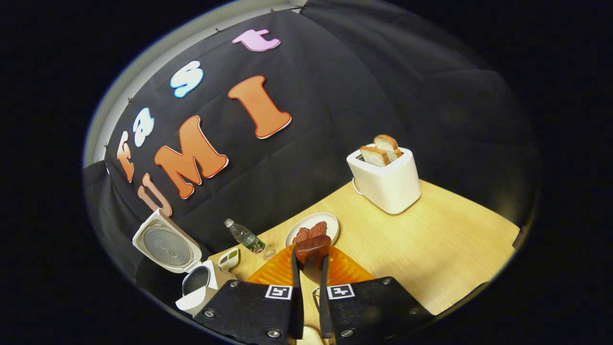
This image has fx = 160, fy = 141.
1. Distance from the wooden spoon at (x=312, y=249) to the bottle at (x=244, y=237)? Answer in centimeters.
about 40.2 centimeters
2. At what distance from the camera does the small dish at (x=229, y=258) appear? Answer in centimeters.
about 55.4 centimeters
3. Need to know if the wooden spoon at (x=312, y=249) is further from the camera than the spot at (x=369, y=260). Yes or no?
no
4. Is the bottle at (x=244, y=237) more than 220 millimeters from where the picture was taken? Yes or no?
yes
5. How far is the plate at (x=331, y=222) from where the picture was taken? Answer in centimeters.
about 47.3 centimeters
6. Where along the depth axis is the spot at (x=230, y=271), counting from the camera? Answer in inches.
about 18.6 inches
